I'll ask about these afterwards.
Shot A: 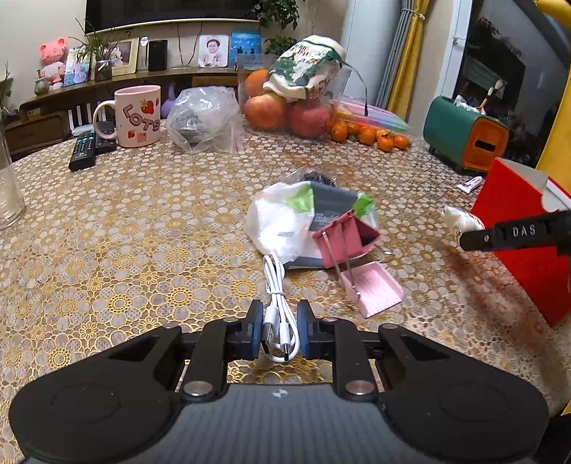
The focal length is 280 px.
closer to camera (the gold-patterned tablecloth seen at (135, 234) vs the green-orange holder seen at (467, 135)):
gold-patterned tablecloth
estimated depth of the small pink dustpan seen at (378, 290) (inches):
8.6
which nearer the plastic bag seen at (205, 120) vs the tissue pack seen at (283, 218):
tissue pack
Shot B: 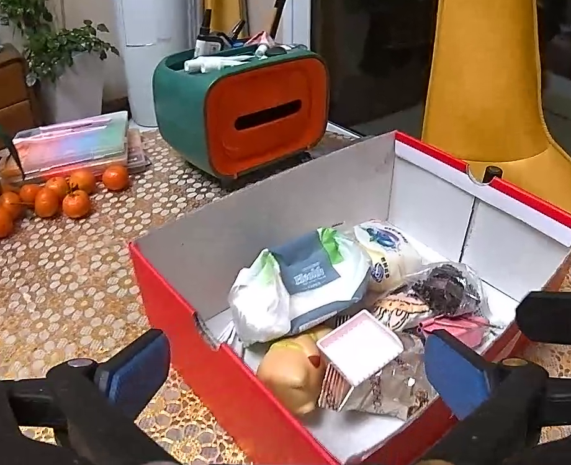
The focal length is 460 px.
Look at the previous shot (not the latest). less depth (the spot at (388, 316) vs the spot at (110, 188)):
spot at (388, 316)
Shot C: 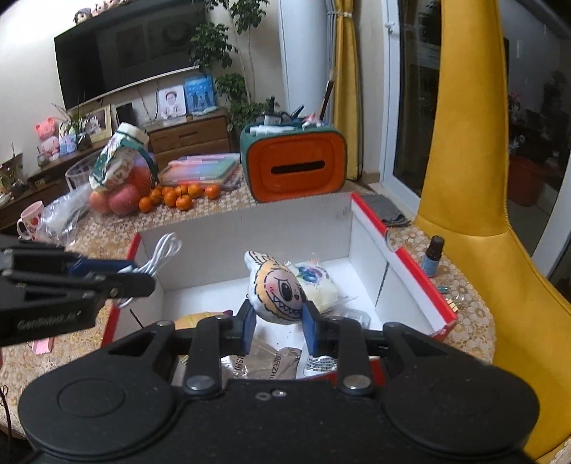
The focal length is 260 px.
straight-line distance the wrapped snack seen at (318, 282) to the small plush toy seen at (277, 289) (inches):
6.5
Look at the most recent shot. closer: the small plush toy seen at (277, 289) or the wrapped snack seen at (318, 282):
small plush toy
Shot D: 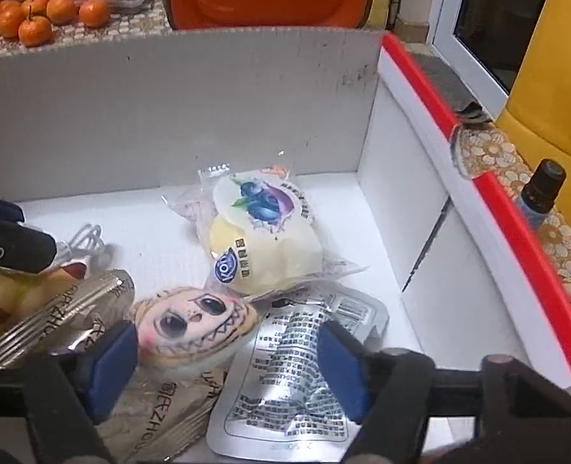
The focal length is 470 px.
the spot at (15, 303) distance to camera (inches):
7.4
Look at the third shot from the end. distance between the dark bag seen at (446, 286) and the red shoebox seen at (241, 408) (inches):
7.3
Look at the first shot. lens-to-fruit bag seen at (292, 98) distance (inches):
18.2
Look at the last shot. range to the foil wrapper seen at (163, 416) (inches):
7.1
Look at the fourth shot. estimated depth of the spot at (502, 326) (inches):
6.7
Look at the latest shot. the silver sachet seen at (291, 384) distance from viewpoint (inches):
8.3
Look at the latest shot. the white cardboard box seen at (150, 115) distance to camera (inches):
10.2
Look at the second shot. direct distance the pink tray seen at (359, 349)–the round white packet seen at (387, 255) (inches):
4.4
